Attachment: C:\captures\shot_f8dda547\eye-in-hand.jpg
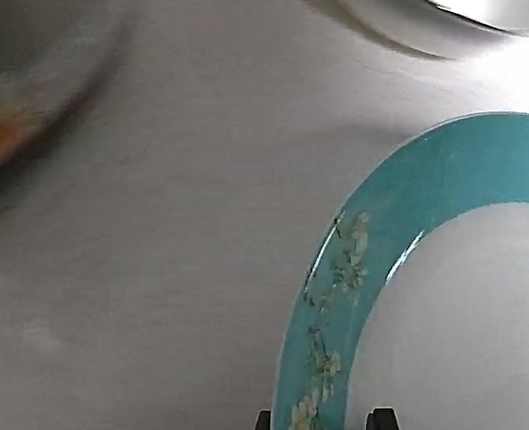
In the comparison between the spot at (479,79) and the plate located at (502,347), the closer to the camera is the plate located at (502,347).
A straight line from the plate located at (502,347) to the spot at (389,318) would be 4.4 centimetres long.
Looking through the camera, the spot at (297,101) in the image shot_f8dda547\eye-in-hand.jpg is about 20.8 centimetres away.
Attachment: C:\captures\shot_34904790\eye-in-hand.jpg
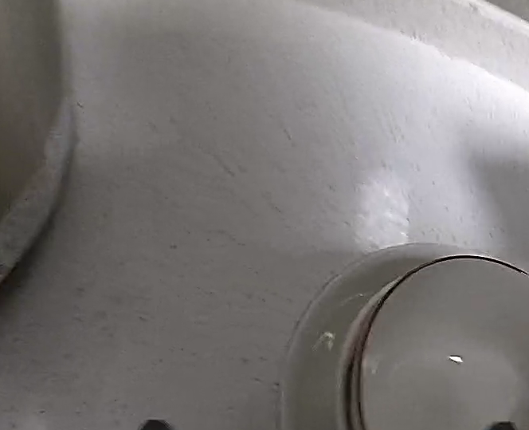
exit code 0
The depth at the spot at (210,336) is 22.6 centimetres.
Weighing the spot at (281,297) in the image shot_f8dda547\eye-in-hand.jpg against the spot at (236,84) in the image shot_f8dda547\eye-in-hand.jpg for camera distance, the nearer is the spot at (281,297) in the image shot_f8dda547\eye-in-hand.jpg.
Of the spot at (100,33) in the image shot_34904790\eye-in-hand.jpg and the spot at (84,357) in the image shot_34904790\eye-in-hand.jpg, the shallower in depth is the spot at (84,357) in the image shot_34904790\eye-in-hand.jpg.
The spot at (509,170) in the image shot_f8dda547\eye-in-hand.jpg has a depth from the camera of 15.9 centimetres.
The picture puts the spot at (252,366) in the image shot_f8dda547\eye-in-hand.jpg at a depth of 15.5 centimetres.
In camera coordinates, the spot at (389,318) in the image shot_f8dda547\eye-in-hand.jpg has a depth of 13.6 centimetres.
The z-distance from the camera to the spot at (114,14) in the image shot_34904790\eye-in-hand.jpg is 34.6 centimetres.
